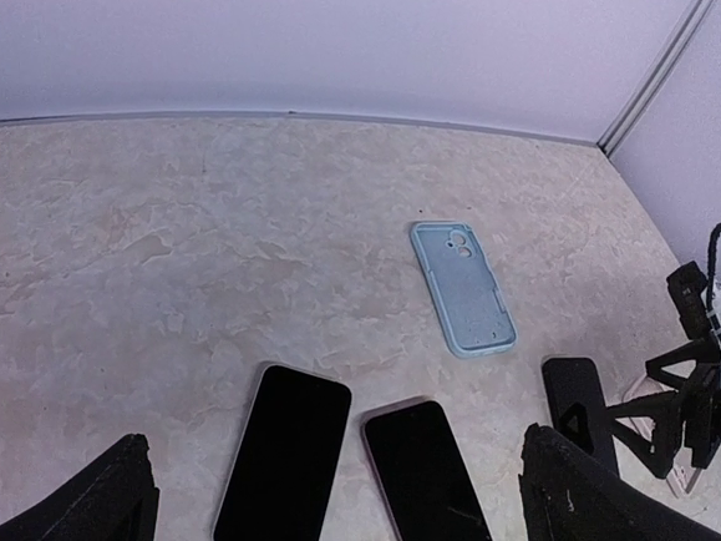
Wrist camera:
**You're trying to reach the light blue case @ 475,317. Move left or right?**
right

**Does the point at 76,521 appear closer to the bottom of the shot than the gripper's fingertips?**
yes

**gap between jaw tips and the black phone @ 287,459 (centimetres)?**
approximately 21.4 centimetres

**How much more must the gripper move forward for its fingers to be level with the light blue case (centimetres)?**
approximately 26.9 centimetres

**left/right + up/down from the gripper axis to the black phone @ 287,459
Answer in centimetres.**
left 3.1 centimetres; down 17.2 centimetres

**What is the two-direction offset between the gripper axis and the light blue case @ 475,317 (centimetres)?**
right 13.8 centimetres; down 15.5 centimetres

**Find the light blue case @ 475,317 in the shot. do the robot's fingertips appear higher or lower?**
lower

